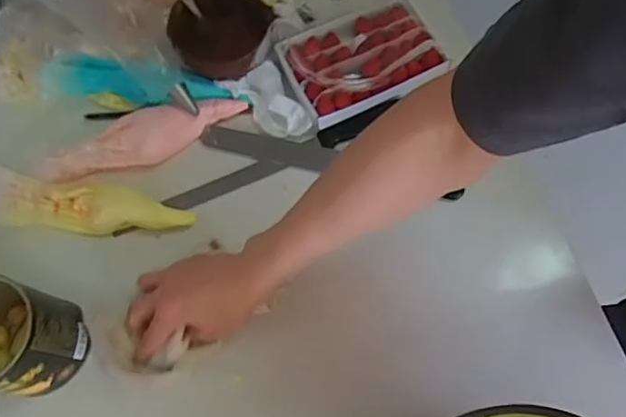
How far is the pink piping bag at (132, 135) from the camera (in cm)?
63.7
